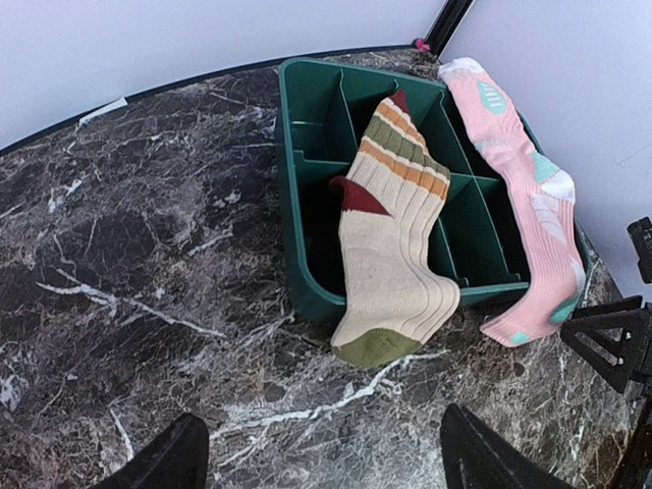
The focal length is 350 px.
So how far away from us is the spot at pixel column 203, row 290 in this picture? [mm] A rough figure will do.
267
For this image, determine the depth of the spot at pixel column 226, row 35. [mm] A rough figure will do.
365
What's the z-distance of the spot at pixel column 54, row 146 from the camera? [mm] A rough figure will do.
285
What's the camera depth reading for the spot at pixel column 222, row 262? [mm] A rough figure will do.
282
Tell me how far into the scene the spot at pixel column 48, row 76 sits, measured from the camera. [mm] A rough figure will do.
258
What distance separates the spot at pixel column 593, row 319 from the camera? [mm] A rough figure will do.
224
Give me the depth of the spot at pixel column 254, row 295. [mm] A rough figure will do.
276
